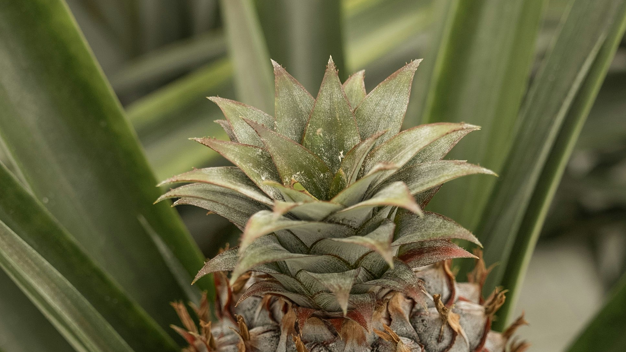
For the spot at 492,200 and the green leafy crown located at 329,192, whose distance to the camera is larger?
The spot at 492,200
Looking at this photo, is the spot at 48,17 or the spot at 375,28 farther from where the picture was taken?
The spot at 375,28
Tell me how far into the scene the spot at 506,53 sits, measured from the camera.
About 47.2 centimetres
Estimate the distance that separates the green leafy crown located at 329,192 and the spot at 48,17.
About 13.5 centimetres
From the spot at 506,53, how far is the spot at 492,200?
About 6.4 centimetres
